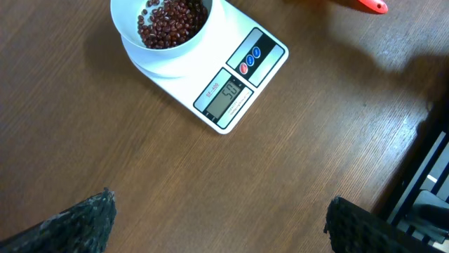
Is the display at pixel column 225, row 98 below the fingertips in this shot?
No.
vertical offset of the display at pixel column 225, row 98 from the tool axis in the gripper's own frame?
Go 1.2 in down.
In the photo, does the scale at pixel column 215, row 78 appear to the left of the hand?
Yes
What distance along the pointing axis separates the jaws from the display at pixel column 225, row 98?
About 8.9 in along the axis.
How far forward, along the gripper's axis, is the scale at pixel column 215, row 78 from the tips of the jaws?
9.4 in in the pointing direction.
